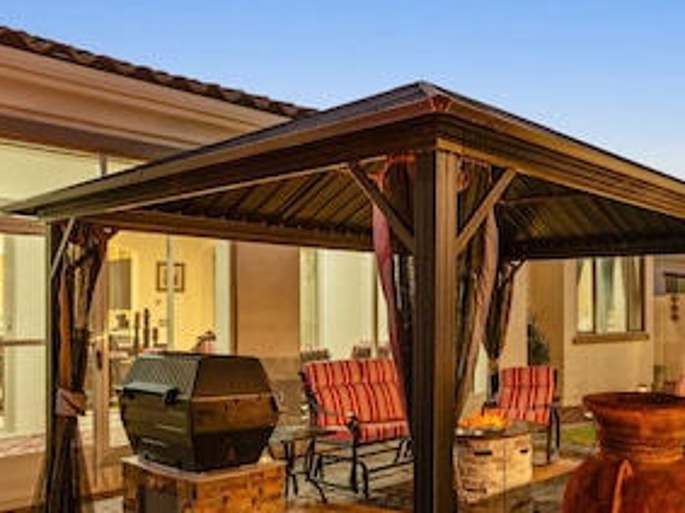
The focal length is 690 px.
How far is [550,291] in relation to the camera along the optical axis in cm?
1152

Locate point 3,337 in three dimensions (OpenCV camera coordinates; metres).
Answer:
(-2.88, 0.75, 6.81)

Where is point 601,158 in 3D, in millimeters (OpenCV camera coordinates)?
(1308, -500, 3330)

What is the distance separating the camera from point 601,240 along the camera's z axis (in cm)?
702

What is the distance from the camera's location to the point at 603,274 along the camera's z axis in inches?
497

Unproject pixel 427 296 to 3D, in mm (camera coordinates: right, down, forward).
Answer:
(349, 162, 2738)

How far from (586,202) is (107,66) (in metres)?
4.36

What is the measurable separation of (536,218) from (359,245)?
1.88 meters

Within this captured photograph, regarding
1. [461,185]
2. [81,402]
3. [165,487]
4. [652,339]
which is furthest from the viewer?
[652,339]

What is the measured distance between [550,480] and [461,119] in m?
5.02

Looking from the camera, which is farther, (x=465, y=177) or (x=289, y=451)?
(x=289, y=451)

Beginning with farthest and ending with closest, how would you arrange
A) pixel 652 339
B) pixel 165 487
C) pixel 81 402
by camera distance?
pixel 652 339 → pixel 81 402 → pixel 165 487

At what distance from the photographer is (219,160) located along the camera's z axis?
3830mm

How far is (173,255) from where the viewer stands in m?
7.69

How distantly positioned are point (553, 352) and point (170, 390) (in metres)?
8.87

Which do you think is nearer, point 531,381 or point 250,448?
point 250,448

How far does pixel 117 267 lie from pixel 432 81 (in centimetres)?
635

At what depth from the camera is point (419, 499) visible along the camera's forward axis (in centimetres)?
274

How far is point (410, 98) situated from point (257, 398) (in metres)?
1.92

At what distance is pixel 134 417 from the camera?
4.07 metres

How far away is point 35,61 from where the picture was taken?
21.2 feet

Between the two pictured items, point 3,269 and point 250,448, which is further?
point 3,269

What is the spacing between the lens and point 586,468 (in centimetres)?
277
